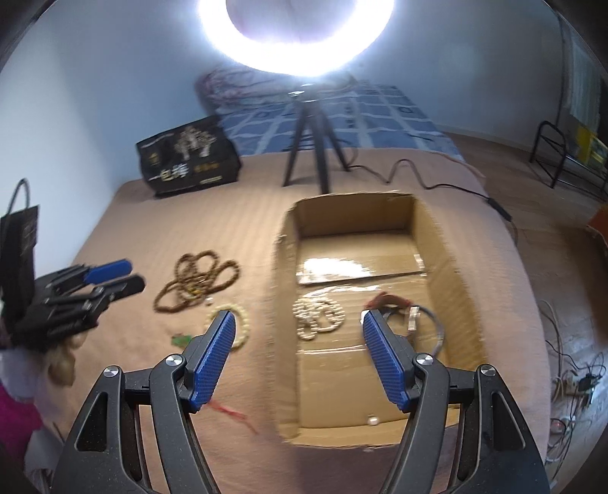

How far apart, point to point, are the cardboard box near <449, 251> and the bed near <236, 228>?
About 0.308 m.
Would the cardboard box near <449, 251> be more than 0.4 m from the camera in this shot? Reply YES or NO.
NO.
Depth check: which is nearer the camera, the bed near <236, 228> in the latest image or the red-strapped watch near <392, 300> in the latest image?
The red-strapped watch.
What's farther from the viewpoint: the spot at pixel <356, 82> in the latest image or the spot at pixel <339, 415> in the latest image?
The spot at pixel <356, 82> in the latest image.
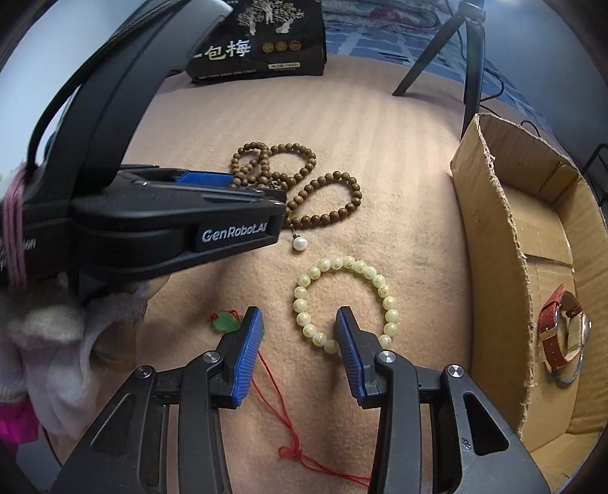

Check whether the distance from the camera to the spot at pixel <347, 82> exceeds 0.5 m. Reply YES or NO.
NO.
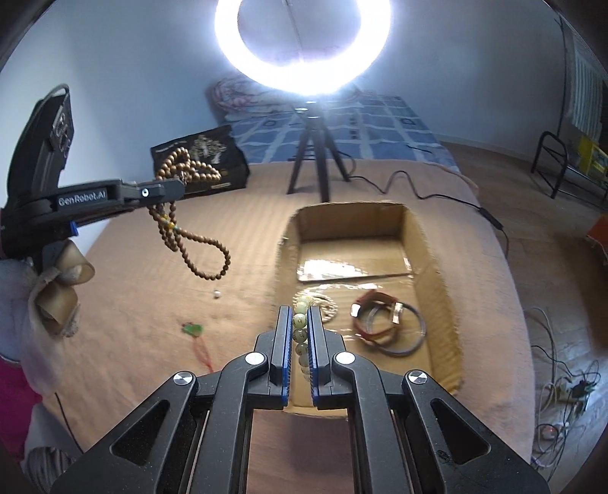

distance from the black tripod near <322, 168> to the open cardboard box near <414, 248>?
About 0.199 m.
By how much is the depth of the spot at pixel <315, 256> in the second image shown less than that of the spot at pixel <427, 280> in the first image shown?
0.101 m.
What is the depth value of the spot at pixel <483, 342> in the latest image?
About 0.211 m.
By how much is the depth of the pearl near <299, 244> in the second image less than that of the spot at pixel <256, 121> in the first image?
0.639 m.
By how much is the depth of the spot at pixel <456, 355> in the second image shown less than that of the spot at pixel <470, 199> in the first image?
0.234 m.
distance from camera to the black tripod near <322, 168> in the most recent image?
About 0.372 m.
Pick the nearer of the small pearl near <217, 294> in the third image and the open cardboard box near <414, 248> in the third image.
The open cardboard box.
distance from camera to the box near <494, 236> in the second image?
About 0.090 m.
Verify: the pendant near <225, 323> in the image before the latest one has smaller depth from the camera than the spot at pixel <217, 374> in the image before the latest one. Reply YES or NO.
NO.
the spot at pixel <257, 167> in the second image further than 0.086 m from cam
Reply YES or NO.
YES.
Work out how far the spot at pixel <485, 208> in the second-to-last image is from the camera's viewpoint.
About 0.099 m.
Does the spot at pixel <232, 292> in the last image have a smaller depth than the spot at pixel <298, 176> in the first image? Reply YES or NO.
YES.
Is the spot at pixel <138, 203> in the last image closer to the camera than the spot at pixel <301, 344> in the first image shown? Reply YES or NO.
YES.
